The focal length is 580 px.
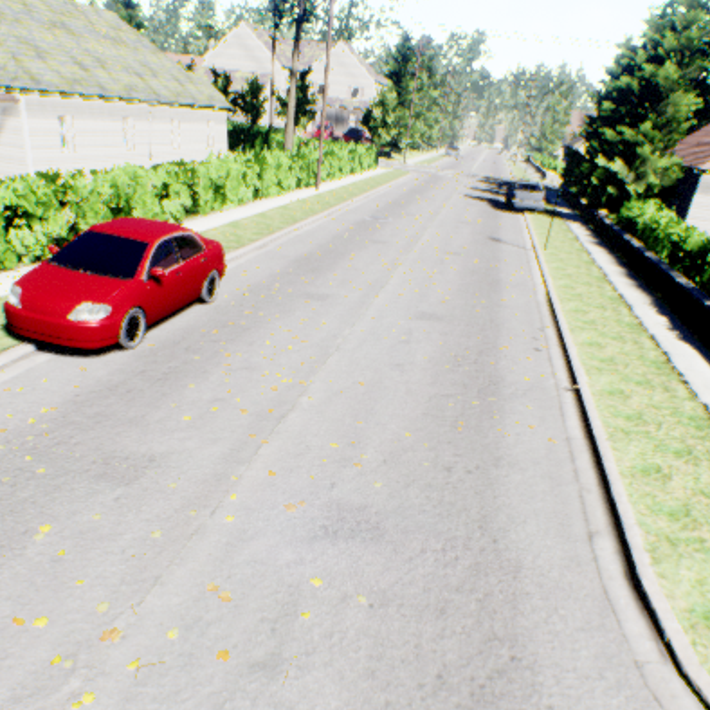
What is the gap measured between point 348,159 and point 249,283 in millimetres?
29692

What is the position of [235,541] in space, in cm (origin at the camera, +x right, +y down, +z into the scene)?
(-119, 187, 557)

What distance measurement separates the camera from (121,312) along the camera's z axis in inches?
365

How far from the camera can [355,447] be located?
297 inches

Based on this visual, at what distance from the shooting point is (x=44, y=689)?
3.87 m

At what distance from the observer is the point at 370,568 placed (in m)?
5.43

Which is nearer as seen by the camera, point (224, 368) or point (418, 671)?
point (418, 671)

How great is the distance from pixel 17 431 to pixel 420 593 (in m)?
5.28

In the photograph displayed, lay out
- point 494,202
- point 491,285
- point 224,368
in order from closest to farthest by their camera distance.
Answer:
point 224,368 < point 491,285 < point 494,202

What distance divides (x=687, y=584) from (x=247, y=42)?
274 feet

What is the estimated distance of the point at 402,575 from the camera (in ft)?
17.7

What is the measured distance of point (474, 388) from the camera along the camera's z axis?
32.4 ft

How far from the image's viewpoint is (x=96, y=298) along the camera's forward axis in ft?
29.8

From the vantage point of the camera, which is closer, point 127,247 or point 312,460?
point 312,460

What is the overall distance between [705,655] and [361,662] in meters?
2.99

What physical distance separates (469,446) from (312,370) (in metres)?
3.12

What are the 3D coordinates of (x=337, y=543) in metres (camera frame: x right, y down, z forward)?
(-0.18, 1.94, 5.72)

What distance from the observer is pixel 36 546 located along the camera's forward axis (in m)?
5.20

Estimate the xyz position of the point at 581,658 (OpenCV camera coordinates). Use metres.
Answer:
(1.92, 2.59, 4.68)

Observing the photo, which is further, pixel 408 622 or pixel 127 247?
pixel 127 247

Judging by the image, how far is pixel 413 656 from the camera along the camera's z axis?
177 inches

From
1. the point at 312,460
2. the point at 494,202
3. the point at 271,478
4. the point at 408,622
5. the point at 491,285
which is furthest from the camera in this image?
the point at 494,202

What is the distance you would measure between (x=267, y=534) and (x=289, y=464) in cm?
137
